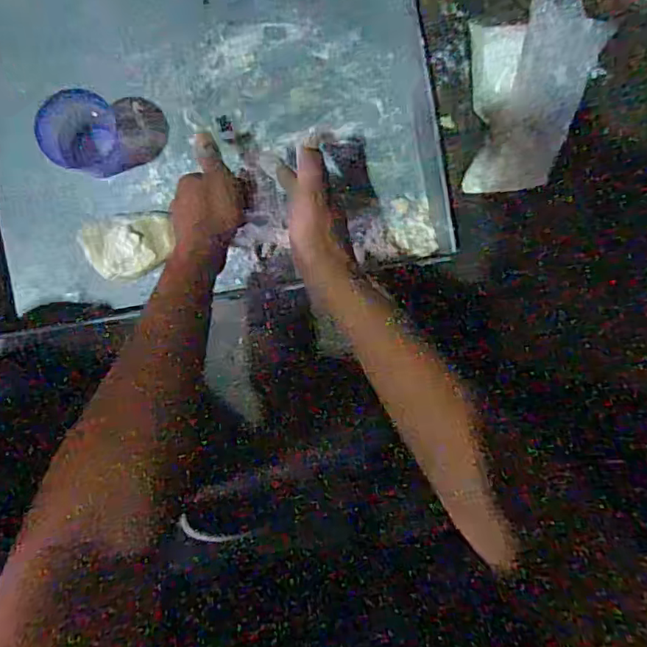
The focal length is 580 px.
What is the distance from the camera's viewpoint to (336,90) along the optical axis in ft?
2.068

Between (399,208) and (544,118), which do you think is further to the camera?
(399,208)

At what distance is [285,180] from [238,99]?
0.338 ft

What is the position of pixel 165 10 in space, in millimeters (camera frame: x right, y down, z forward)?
(-173, -346, 597)

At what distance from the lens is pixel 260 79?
0.617 m

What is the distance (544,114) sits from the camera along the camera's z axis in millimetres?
556

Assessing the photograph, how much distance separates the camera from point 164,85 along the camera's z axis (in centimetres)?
59.6

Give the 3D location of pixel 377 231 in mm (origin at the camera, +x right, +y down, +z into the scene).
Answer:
(60, -105, 650)

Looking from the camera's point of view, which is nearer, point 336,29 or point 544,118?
point 544,118

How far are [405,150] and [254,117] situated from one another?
17.3cm

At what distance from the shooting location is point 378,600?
0.371 m

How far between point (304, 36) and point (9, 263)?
1.339 feet

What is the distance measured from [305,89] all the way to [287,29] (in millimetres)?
72

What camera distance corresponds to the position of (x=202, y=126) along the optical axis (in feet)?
2.002

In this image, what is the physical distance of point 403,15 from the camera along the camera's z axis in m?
0.639

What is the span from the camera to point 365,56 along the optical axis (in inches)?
24.96

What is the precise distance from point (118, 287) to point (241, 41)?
0.992ft

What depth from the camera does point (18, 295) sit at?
585mm

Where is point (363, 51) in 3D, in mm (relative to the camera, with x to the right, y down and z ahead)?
(46, -309, 634)

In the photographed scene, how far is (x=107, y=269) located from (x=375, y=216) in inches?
11.82
